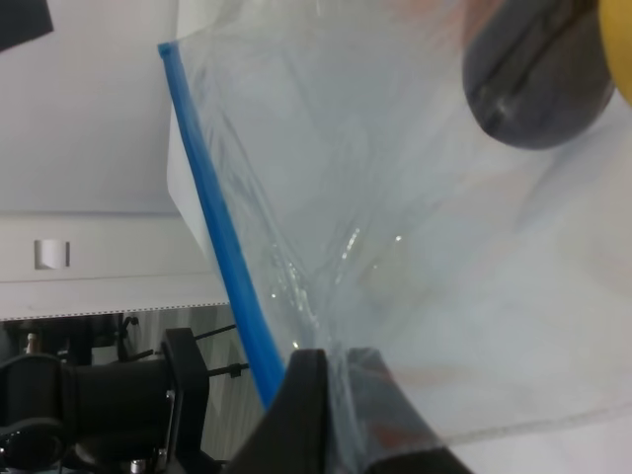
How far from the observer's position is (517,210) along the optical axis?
0.261m

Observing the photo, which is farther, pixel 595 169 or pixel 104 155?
pixel 104 155

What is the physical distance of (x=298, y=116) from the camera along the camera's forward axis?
1.398ft

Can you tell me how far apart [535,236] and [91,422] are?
475 millimetres

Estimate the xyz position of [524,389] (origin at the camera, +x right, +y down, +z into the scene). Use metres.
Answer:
(0.091, 0.064, 0.259)

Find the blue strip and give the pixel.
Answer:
(222, 247)

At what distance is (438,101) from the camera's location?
12.15 inches

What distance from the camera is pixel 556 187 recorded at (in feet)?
0.797

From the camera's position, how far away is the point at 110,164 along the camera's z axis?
90.6cm

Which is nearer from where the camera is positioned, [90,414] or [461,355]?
[461,355]

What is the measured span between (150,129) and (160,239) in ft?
2.081

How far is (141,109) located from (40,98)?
0.438ft

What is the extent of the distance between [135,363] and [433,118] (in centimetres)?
43.8

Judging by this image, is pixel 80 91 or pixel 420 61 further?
pixel 80 91

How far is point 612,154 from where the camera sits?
0.221m

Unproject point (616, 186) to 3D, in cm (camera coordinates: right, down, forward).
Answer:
(11.1, -2.0, 22.1)

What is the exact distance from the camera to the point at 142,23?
0.819 meters

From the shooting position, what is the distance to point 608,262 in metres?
0.225
